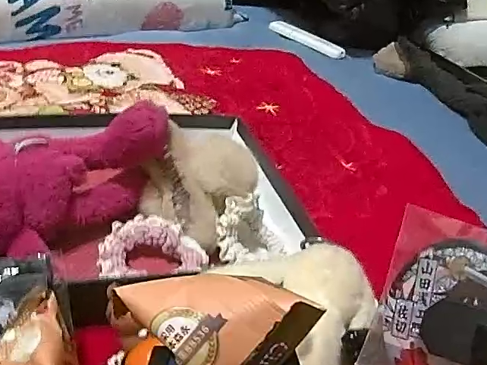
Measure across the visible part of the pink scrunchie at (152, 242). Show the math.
Physical size ≈ 6.5 cm
Edge pixels: (98, 248), (194, 240)
Apparent size = √((194 − 98)² + (248 − 240)²) = 96 px
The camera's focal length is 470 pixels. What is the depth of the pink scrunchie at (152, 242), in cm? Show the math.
Depth = focal length × physical size / apparent size = 470 × 6.5 / 96 = 31.8 cm
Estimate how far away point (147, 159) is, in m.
0.329
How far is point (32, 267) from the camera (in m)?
0.235
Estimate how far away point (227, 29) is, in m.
0.818
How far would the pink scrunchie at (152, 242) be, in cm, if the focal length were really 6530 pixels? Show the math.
Depth = focal length × physical size / apparent size = 6530 × 6.5 / 96 = 442.1 cm
